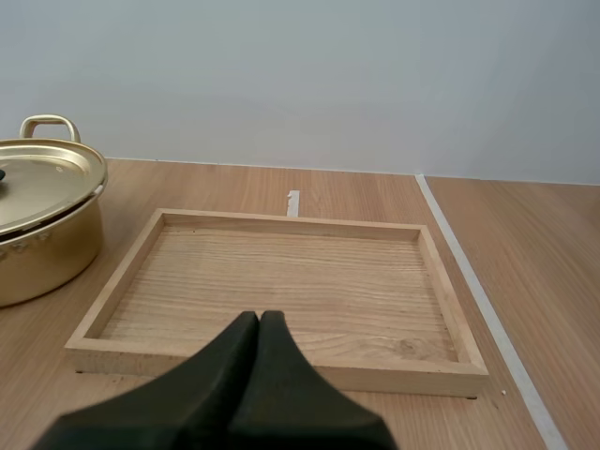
- the pot at pixel <42, 220> → pixel <107, 305> length: 2.8 inches.
- the pot at pixel <42, 220> distance to camera: 9.4 inches.
- pixel <438, 260> distance from viewpoint: 12.2 inches.
